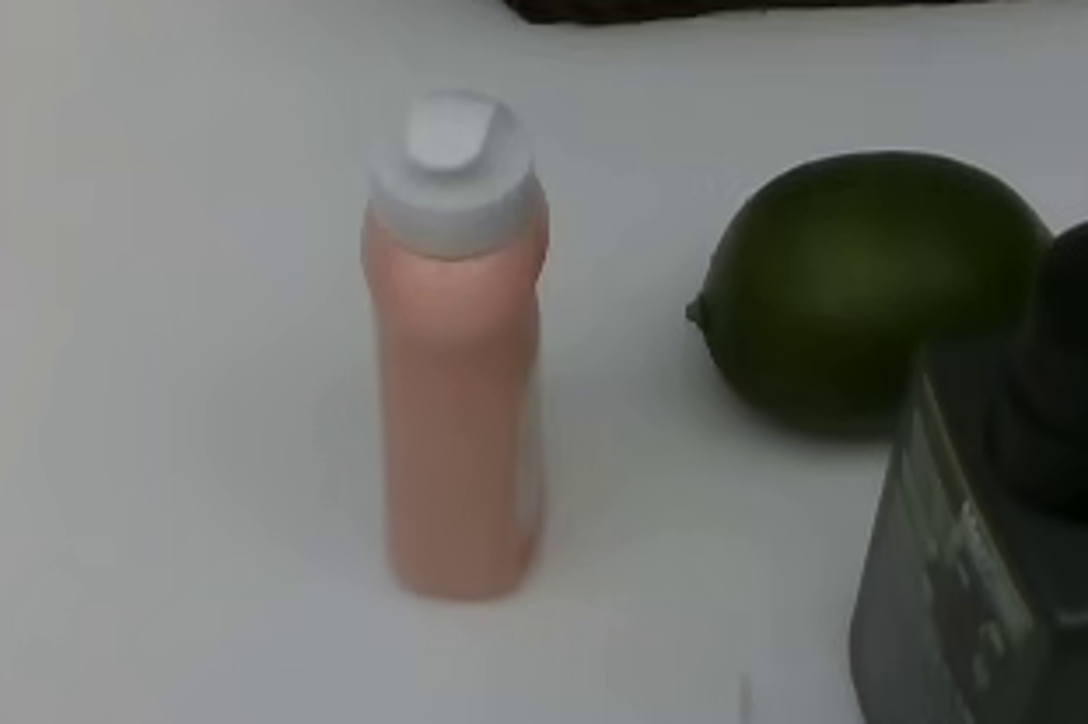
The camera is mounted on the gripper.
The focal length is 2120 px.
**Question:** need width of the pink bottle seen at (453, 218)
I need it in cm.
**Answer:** 2.8

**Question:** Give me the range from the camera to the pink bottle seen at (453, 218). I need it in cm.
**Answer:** 35.1

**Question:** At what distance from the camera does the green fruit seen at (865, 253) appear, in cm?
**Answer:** 43.1

